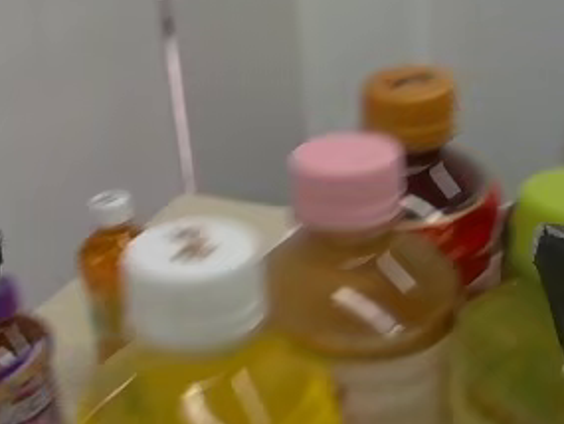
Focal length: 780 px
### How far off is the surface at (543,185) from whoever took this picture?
21.9 cm or so.

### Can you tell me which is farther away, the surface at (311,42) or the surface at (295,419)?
That would be the surface at (311,42).

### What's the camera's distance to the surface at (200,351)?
About 17.3 cm from the camera.

